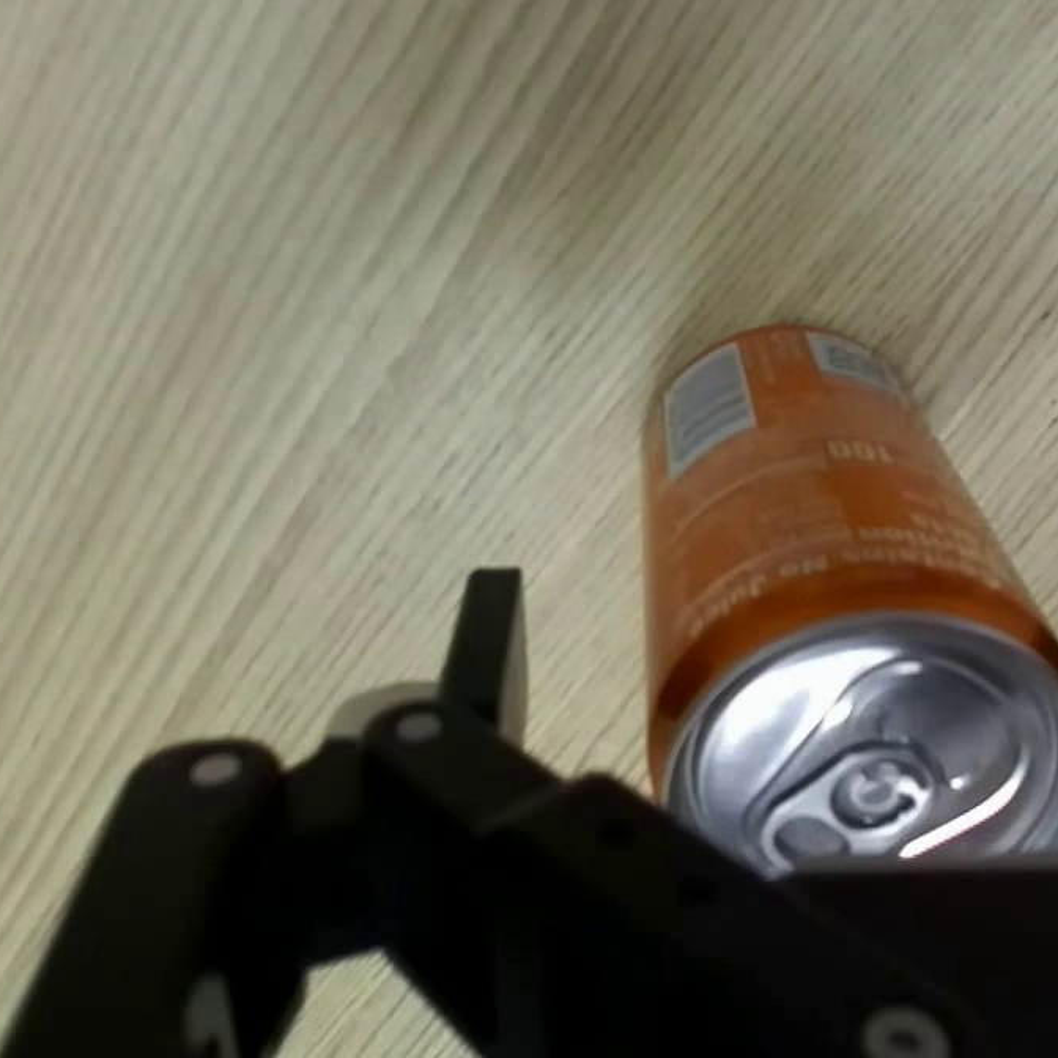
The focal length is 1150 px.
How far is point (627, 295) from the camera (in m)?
0.22
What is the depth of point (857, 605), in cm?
13.8
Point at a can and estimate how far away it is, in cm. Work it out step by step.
Pixel: (869, 732)
Edges: (647, 611), (1017, 577)
Size in pixels = sqrt((1017 - 647)**2 + (611 - 577)**2) = 372 px
True size ~ 5.0 cm
Distance from the camera = focal length * true size / size in pixels = 1150 * 5.0 / 372 = 15.5 cm
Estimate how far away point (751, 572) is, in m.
0.15
